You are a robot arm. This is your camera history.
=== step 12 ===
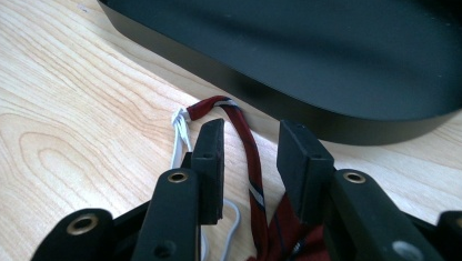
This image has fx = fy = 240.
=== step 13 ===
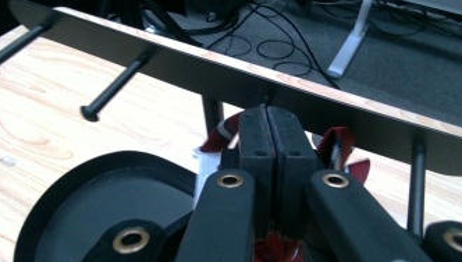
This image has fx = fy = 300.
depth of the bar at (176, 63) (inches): 5.7
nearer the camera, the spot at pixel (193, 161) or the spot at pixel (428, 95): spot at pixel (193, 161)
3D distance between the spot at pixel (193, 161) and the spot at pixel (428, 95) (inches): 51.2
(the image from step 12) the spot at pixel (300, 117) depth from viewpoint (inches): 5.0
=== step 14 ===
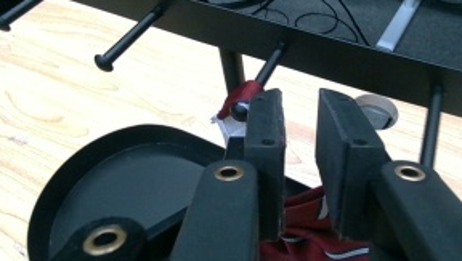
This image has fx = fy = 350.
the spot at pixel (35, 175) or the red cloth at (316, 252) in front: red cloth at (316, 252)
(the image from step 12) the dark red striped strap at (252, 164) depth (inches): 5.3
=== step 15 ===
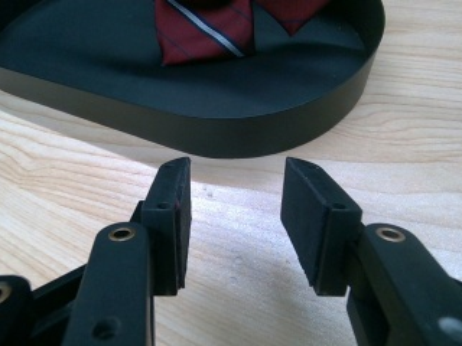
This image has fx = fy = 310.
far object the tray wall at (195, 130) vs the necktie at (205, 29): necktie
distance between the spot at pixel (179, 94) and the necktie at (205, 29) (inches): 1.7
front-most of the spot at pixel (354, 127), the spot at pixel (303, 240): spot at pixel (303, 240)
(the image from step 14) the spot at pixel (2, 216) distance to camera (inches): 13.1
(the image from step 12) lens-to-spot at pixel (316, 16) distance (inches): 7.0
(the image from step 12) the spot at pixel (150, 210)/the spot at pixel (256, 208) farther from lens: spot at pixel (256, 208)
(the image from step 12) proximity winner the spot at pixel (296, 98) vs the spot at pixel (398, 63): spot at pixel (296, 98)
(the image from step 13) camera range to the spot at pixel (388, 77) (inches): 52.9
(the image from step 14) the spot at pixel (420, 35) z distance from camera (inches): 52.8
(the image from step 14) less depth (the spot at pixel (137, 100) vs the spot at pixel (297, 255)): spot at pixel (297, 255)
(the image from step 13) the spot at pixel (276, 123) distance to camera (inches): 3.7
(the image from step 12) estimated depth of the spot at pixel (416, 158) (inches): 5.0
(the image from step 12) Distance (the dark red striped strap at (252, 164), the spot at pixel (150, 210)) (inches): 3.2
